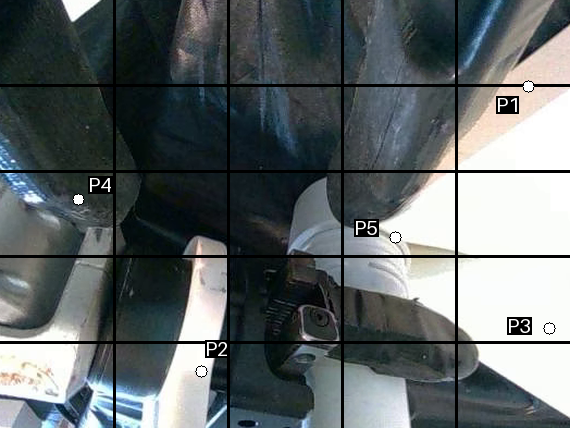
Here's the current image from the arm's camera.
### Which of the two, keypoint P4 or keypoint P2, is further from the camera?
keypoint P2

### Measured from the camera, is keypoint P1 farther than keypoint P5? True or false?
false

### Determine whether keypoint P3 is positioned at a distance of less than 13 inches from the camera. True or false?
true

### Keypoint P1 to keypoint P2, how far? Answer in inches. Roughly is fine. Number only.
5

